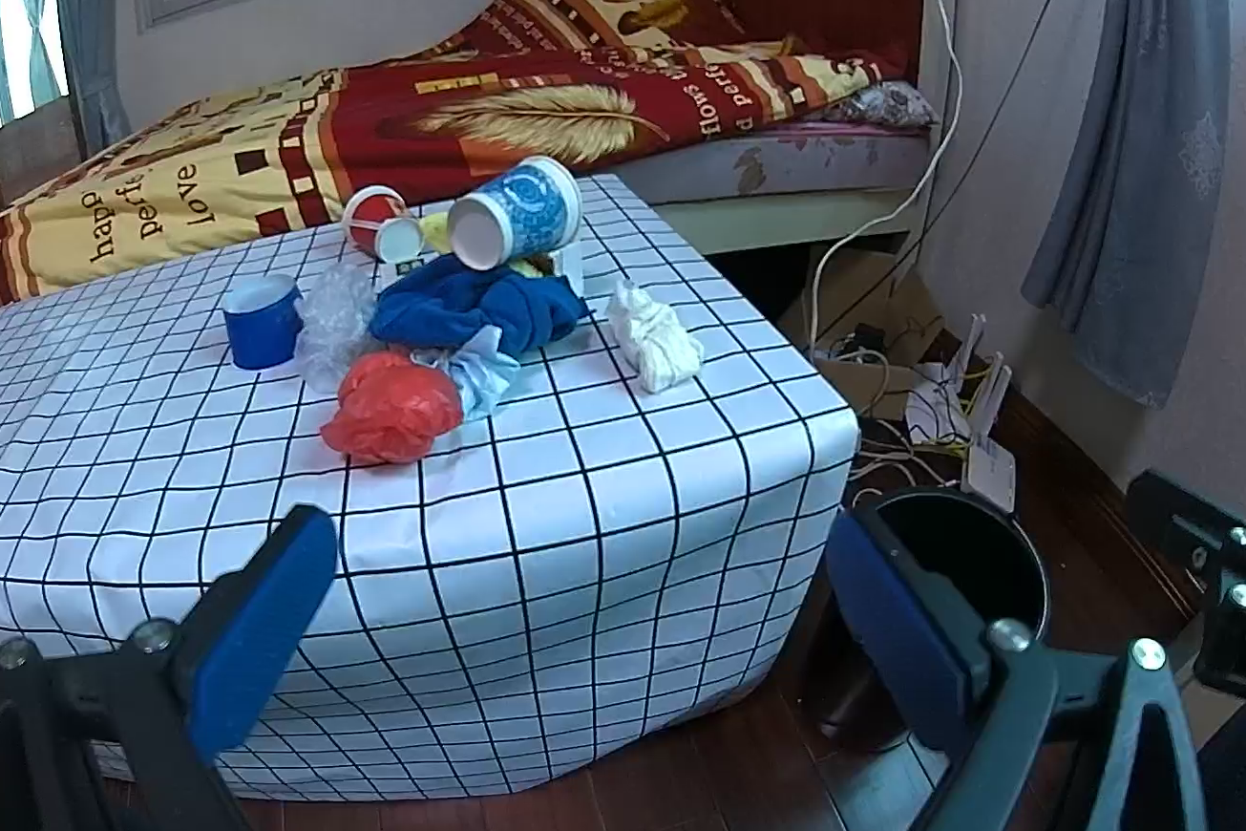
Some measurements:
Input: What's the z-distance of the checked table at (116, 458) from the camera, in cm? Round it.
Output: About 33 cm.
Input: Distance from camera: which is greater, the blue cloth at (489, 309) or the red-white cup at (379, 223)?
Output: The red-white cup.
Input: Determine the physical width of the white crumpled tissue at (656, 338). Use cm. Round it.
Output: About 5 cm.
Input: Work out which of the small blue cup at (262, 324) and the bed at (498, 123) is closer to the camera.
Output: The small blue cup.
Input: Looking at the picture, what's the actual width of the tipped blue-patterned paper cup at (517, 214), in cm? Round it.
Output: About 6 cm.
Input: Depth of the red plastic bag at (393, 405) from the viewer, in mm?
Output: About 297 mm.
